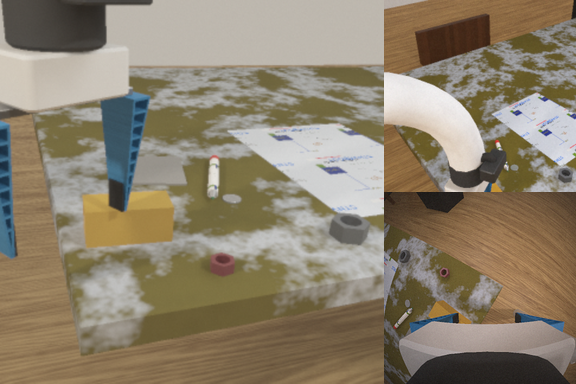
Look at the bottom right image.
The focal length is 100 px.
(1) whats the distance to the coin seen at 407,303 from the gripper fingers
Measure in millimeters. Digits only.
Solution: 210
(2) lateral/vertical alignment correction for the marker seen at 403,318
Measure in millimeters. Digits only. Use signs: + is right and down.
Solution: -222, +28
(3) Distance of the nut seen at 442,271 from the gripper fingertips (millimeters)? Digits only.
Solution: 136
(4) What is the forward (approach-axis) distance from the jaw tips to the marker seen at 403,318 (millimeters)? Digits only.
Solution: 26
